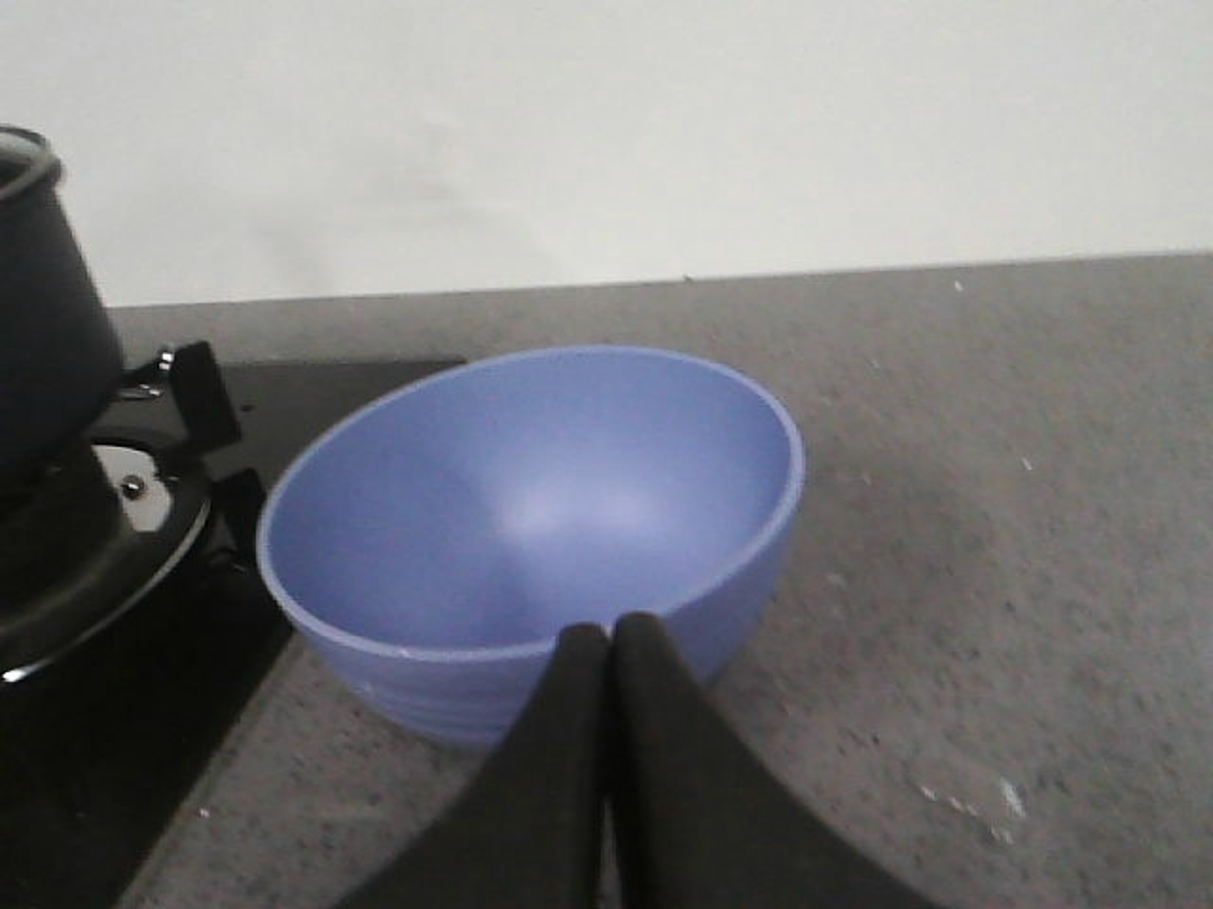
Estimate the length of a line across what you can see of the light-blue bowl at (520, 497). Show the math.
True size ≈ 13.4 cm
Edges: (286, 613), (803, 455)
Size in the image = √((803 - 286)² + (613 - 455)²) = 541 px
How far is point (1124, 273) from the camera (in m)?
0.48
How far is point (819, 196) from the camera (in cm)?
50.6
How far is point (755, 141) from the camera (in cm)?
49.6
